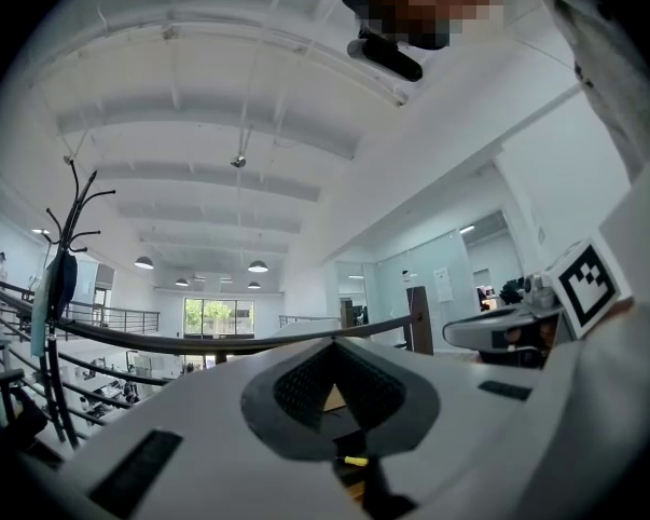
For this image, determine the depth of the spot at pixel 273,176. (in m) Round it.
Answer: 3.27
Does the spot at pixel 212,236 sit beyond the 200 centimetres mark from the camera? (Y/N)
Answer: Y
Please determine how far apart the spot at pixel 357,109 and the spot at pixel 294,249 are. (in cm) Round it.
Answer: 448
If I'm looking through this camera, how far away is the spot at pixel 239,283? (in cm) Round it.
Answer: 623
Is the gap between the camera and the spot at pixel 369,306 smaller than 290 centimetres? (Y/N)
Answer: N
